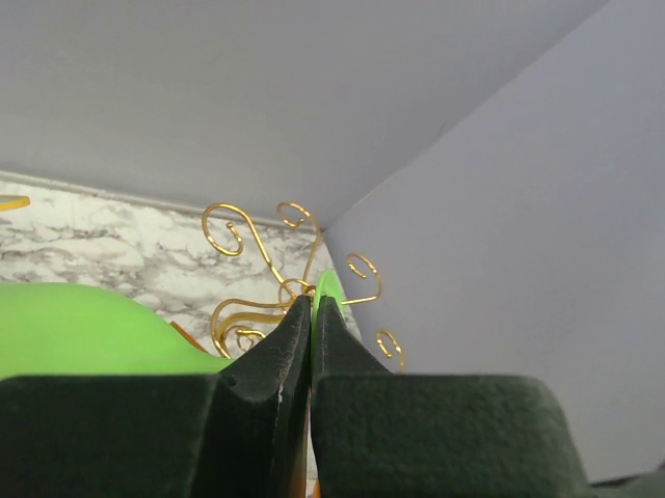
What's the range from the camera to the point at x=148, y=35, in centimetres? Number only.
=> 48.4
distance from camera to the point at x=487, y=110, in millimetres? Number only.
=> 844
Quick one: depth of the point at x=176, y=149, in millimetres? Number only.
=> 670
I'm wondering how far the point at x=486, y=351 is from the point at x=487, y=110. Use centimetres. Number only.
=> 49.6
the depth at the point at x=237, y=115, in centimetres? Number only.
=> 64.9
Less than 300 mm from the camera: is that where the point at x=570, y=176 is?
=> no
